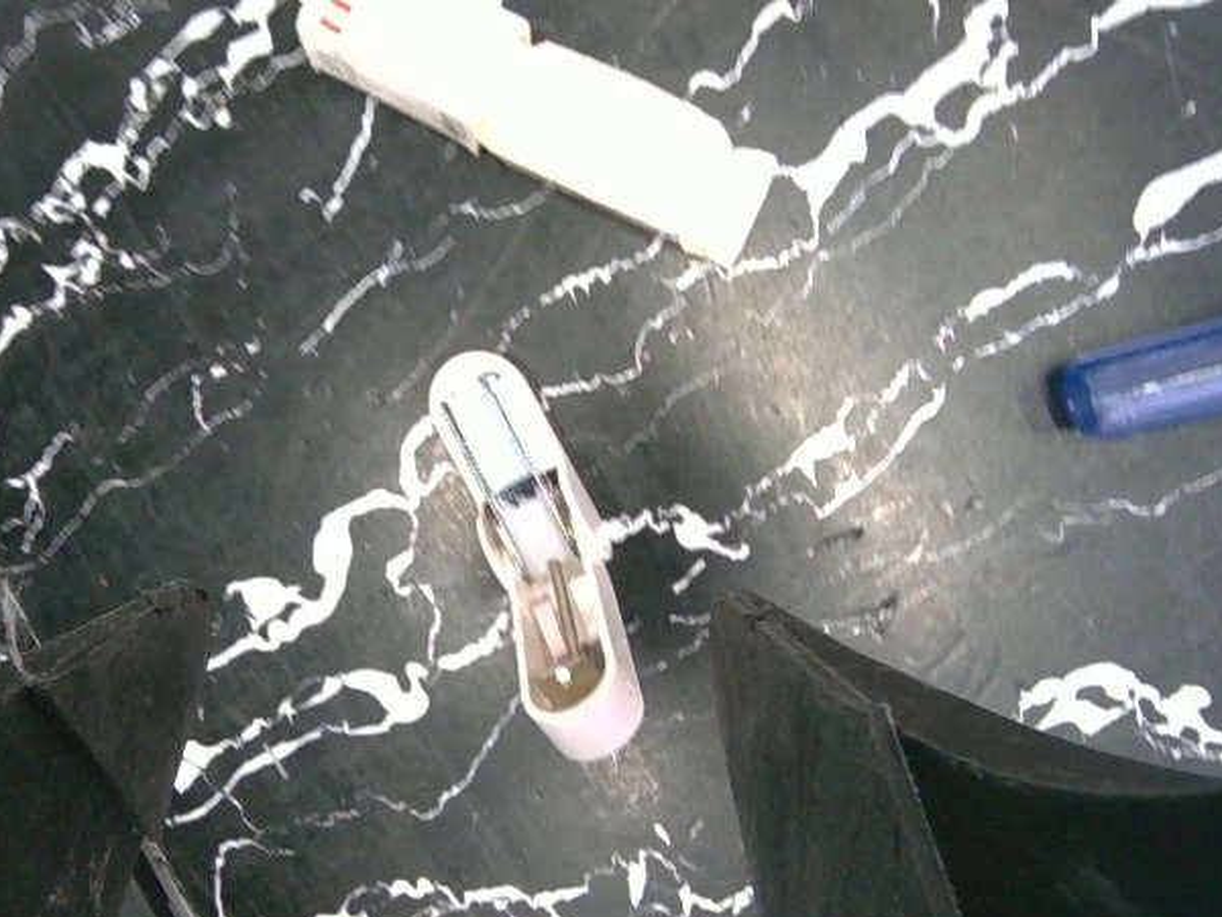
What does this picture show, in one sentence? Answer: It shows a gripper's view of a small open stapler on a dark, white-veined surface, with a white boxy object and a blue rod-shaped object nearby.
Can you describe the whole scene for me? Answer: A small pale pink and white stapler lies open on a dark surface with white marble-like veins. A white, boxy object is at the top and the end of a blue, rod-shaped object comes in from the right. Two dark gripper fingers reach in from the bottom corners.
gripper aperture needed for the white stapler seen at <538, 551>? No need to be exact. Answer: Approximately 29 millimetres
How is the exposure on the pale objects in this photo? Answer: The pale objects are overexposed, so much of their surface detail is washed out.
